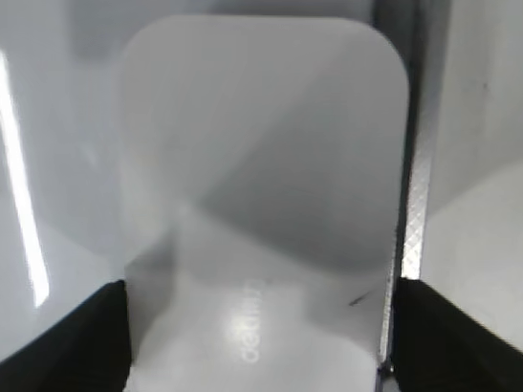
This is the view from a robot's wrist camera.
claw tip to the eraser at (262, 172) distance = 4 centimeters
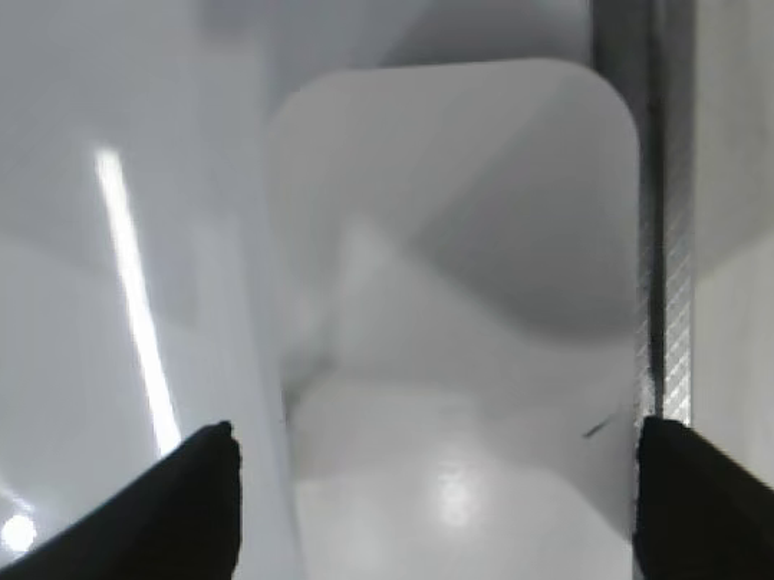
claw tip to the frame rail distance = 7 centimeters
